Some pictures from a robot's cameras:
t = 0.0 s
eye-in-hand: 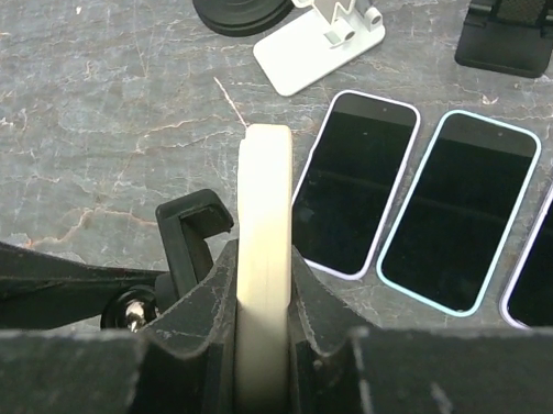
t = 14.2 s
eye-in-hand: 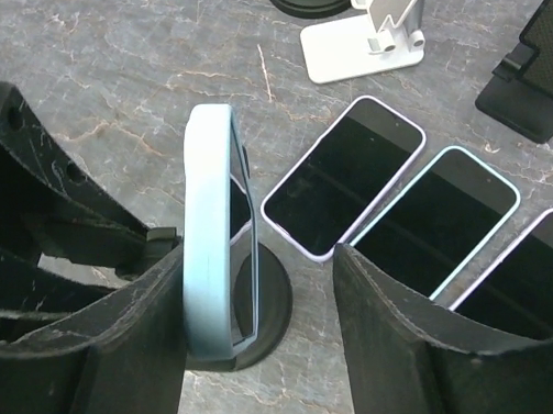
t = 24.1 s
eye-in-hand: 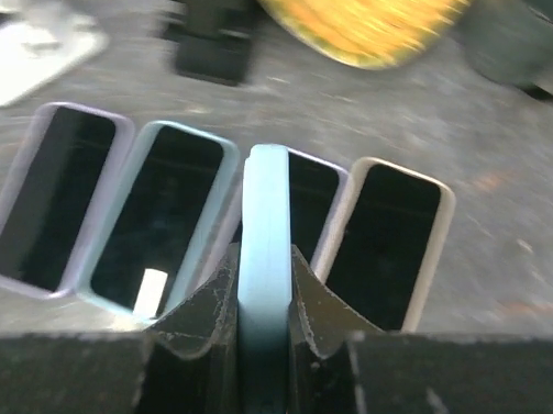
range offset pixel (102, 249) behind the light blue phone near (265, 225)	0.215 meters
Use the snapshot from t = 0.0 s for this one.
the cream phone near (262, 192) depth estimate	0.110 meters
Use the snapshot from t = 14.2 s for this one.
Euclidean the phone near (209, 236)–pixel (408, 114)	0.326 meters
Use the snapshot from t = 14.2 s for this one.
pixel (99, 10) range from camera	0.473 meters
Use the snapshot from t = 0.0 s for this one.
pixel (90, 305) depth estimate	0.171 meters
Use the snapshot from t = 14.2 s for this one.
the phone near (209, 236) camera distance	0.112 meters
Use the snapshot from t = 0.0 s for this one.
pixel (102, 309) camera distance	0.176 meters
